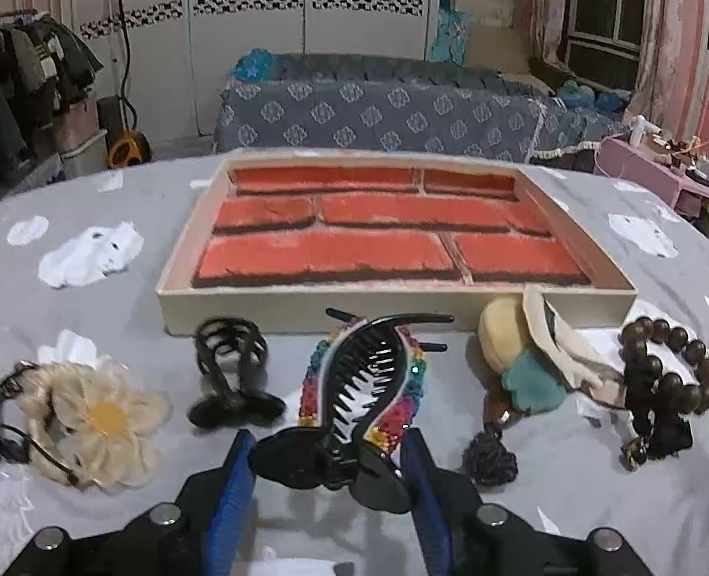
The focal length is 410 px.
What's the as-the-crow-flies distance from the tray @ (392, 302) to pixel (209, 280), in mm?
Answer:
137 millimeters
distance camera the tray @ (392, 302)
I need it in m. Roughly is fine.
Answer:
0.23 meters
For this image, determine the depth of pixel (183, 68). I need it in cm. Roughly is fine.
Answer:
276 centimeters
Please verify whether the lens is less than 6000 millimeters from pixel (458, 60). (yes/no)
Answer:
Yes
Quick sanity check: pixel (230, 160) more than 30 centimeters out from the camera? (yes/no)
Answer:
Yes
